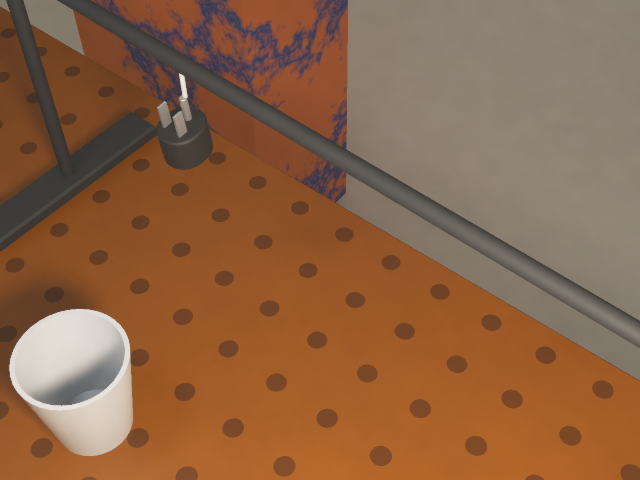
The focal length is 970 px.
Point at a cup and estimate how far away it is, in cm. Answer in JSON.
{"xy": [75, 374], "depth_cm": 62.5}
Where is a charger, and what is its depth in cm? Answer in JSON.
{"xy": [183, 135], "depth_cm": 56.4}
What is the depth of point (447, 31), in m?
2.342
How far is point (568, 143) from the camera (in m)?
2.094
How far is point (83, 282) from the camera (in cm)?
70.2
